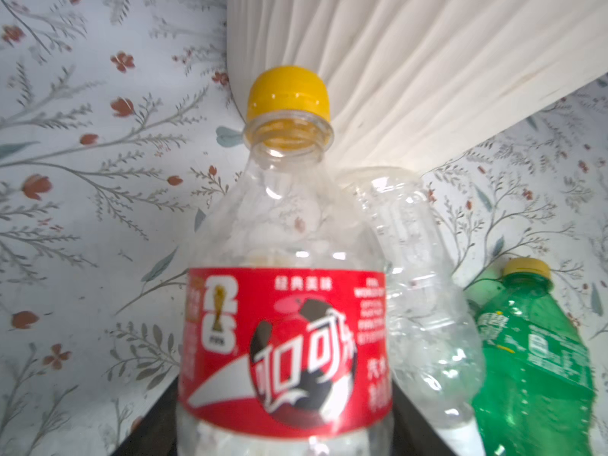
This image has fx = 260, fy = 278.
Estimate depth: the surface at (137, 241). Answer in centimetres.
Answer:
Roughly 15.6 cm.
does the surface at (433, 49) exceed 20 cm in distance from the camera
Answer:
no
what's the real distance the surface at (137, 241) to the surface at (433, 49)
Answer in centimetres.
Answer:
Straight line: 17.9 cm.
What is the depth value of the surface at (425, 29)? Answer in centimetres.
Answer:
I'd estimate 9.6 cm.
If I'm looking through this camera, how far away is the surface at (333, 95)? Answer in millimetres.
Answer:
The camera is 133 mm from the surface at (333, 95).
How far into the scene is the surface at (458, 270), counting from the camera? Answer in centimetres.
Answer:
Approximately 24.3 cm.
